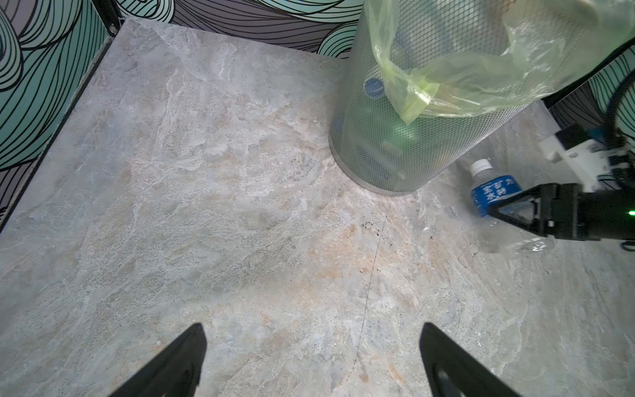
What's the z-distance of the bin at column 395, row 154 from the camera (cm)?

30.8

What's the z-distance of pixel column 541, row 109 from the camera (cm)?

65.6

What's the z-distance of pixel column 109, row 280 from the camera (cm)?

26.3

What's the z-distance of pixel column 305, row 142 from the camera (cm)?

41.5

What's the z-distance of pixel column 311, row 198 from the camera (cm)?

36.7

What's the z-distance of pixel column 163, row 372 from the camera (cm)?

6.6

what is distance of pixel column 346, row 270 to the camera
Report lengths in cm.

32.7

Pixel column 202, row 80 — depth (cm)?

42.8

